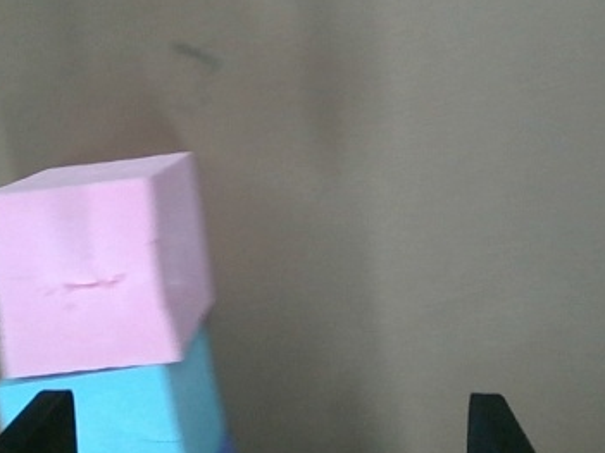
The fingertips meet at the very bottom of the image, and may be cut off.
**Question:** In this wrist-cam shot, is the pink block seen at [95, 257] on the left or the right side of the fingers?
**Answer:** left

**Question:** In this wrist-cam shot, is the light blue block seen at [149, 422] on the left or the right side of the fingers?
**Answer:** left

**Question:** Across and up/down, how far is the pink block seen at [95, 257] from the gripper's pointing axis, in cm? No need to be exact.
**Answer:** 6 cm left; 3 cm up

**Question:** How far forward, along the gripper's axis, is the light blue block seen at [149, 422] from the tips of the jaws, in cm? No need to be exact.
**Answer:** 6 cm

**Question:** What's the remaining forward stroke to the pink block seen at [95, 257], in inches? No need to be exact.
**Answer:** 2 in

